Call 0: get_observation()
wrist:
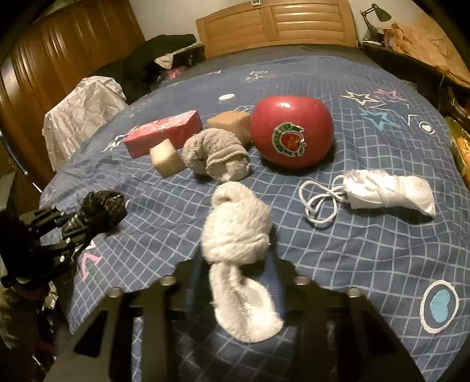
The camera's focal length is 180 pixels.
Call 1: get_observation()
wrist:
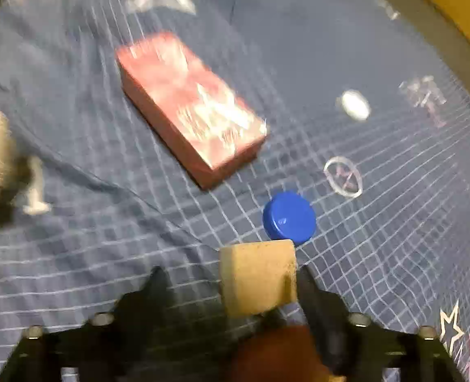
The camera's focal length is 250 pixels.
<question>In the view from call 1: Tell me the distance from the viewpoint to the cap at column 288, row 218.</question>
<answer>about 7.5 inches</answer>
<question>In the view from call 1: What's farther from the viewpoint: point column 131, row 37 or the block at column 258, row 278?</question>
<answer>point column 131, row 37</answer>
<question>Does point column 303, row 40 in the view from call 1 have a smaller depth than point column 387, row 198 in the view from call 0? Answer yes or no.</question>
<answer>no</answer>
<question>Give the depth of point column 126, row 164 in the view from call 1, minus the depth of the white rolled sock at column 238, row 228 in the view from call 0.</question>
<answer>3.8 inches</answer>
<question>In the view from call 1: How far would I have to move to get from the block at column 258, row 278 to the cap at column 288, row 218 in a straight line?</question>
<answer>about 2.3 inches</answer>
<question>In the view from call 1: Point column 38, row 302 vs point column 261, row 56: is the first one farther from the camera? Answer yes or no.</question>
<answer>no</answer>
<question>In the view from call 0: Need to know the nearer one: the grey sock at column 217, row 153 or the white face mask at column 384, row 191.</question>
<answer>the white face mask</answer>
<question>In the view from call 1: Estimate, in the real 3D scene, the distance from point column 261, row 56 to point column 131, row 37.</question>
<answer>about 6.5 inches</answer>
